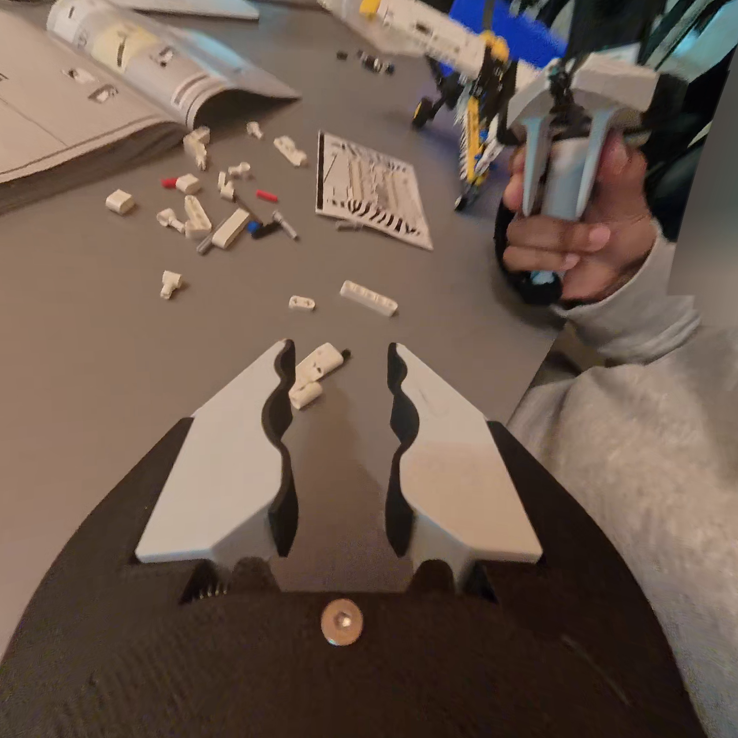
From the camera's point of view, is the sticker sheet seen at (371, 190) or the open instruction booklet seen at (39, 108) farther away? The sticker sheet
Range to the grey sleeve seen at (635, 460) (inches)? Around 8.0 inches
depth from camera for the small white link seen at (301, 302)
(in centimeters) Around 21.8 centimeters
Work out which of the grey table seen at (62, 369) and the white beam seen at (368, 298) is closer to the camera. The grey table
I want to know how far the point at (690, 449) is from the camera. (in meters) Around 0.196 meters
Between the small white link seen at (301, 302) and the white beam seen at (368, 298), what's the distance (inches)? Around 1.8 inches
